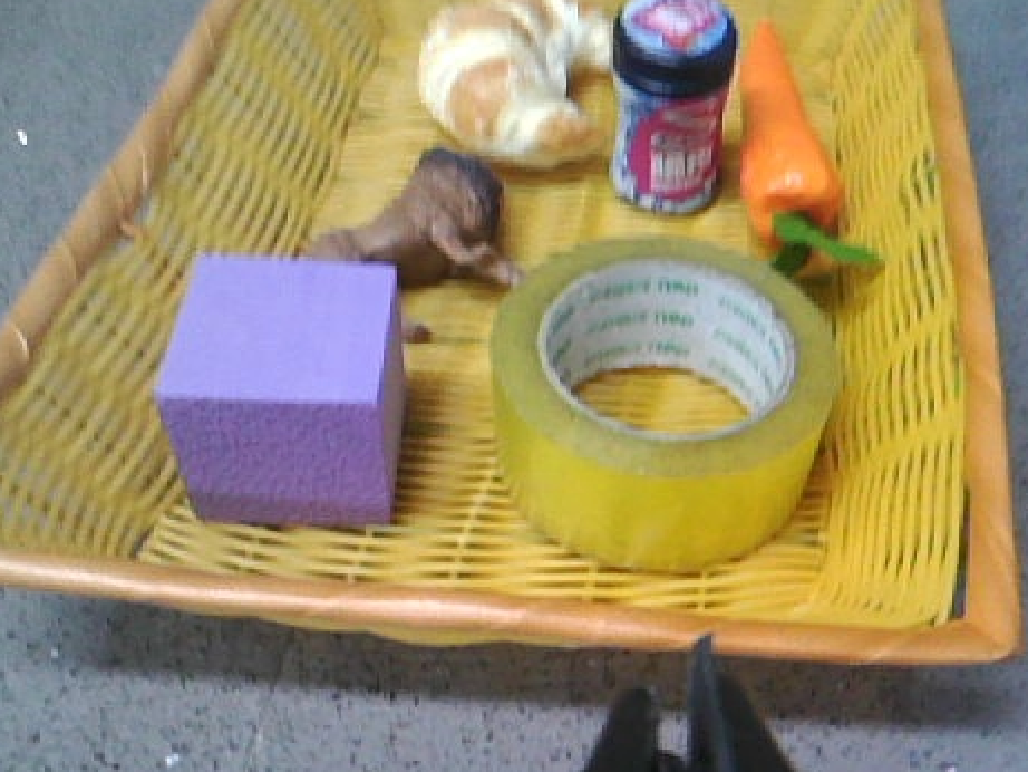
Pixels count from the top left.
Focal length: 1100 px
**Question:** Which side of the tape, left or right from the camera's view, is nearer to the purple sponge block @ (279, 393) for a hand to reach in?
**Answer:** left

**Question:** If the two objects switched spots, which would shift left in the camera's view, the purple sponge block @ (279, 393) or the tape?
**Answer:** the tape

